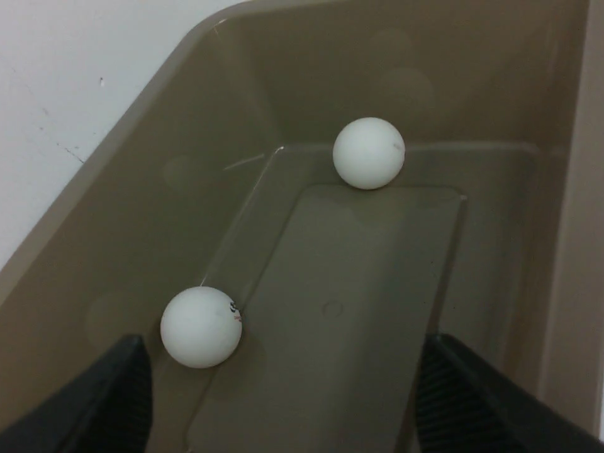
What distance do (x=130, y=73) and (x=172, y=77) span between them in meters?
0.022

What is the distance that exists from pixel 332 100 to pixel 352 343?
144 mm

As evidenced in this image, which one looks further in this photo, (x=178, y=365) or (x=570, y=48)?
(x=178, y=365)

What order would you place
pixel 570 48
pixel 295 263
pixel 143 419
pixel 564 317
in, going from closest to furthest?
pixel 143 419 → pixel 564 317 → pixel 570 48 → pixel 295 263

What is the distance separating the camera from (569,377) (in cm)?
14.2

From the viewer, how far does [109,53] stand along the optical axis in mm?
281

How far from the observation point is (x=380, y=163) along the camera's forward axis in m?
0.298

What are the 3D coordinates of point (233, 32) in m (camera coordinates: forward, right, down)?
(0.327, -0.040, -0.112)

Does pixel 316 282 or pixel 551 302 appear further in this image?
pixel 316 282

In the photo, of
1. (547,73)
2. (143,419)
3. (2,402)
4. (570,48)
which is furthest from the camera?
(547,73)

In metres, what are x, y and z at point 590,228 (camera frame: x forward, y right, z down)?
(0.170, 0.083, 0.001)

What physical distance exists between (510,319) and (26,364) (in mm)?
206

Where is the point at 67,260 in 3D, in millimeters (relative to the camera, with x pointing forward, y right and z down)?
(245, -103, 15)

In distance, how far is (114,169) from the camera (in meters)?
0.267

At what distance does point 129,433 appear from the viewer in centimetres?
10.2

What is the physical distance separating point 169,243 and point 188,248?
0.015 metres

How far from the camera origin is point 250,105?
352 millimetres

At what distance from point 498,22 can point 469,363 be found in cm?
21.0

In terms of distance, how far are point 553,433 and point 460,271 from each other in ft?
0.666

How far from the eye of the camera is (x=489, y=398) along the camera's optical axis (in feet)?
0.294

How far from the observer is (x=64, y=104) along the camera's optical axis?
0.261m

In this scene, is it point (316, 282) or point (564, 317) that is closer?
point (564, 317)

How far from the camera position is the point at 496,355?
244 millimetres
